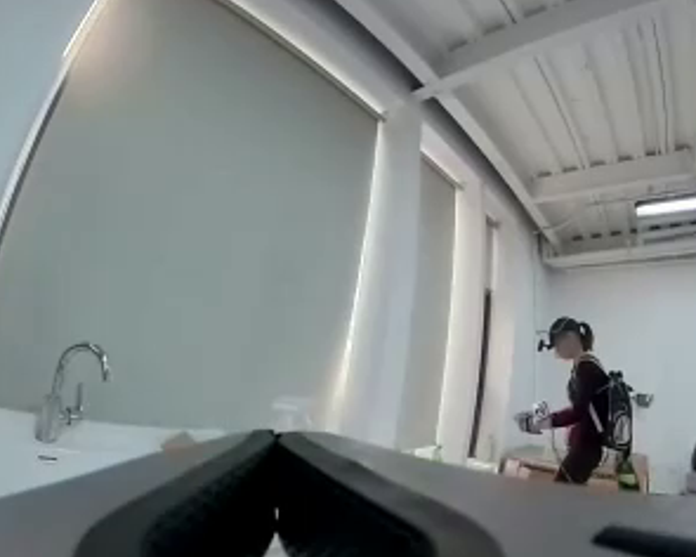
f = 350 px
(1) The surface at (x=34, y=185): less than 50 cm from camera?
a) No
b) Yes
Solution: a) No
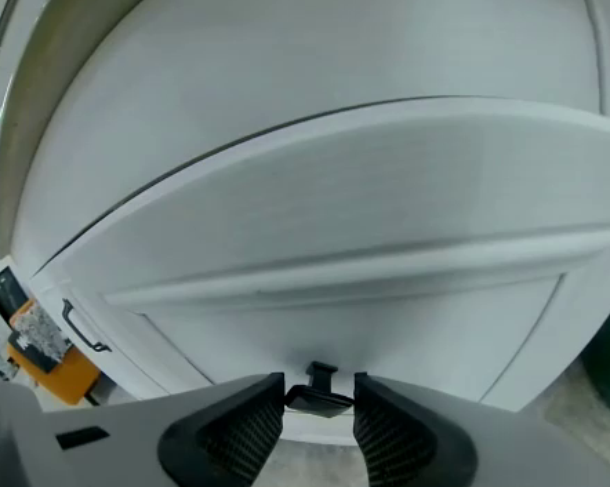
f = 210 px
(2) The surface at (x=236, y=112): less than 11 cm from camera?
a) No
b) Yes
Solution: b) Yes
